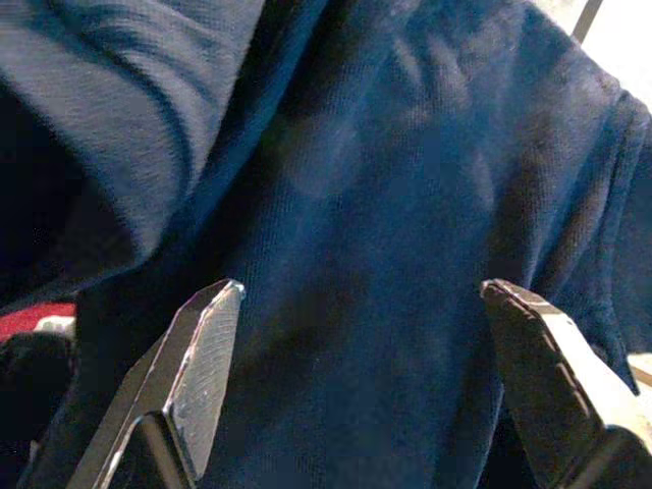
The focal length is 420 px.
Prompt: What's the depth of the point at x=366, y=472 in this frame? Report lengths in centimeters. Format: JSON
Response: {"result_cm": 12.7}

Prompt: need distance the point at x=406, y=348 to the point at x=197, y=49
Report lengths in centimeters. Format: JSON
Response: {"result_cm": 10.2}

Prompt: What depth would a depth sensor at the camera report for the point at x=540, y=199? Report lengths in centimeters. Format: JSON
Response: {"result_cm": 14.5}

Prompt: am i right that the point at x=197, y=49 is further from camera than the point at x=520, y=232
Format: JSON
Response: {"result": false}

